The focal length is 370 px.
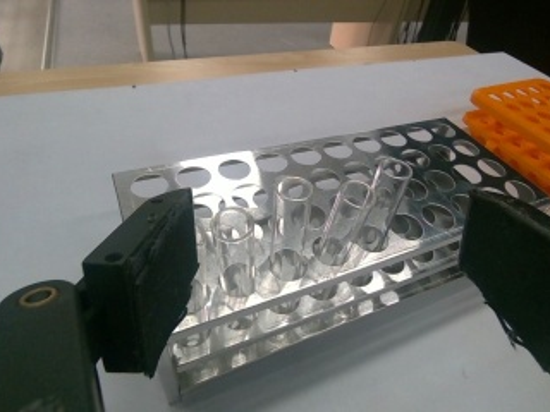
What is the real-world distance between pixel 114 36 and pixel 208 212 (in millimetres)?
2303

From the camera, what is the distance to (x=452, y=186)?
220mm

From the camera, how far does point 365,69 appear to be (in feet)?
1.644

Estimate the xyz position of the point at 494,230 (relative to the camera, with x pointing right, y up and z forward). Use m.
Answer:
(0.053, -0.006, 0.087)

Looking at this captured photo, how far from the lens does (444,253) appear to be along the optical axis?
220 mm

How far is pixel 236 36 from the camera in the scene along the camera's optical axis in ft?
7.068

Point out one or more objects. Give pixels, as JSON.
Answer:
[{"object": "clear glass test tubes", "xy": [296, 227]}]

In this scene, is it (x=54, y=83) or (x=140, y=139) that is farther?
(x=54, y=83)

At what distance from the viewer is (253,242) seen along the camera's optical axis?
174 mm

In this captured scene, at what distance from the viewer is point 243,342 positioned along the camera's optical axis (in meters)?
0.176

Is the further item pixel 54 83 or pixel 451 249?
pixel 54 83

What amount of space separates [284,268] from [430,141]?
0.153 meters

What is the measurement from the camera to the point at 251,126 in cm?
37.7

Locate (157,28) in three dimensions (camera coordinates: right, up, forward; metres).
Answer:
(-0.468, 0.710, 1.493)

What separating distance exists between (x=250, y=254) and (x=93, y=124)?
0.860ft

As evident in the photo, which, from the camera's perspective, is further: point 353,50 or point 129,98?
point 353,50

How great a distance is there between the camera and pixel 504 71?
553mm

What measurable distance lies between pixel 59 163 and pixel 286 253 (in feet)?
0.765
